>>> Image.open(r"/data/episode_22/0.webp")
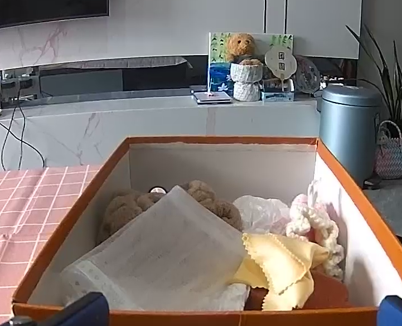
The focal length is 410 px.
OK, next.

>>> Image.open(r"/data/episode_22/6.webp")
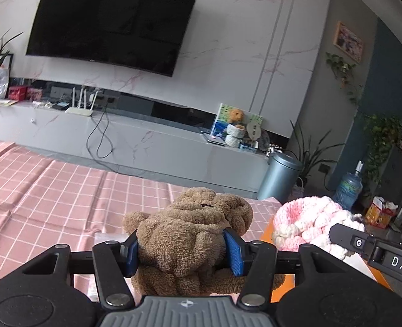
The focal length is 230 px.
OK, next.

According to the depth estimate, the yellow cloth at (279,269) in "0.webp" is 269 mm from the camera.
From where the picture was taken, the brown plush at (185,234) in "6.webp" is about 116 mm away.
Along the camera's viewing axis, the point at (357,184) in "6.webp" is 2104 mm out.
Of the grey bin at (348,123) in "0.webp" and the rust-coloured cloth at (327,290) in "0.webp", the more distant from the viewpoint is the grey bin.
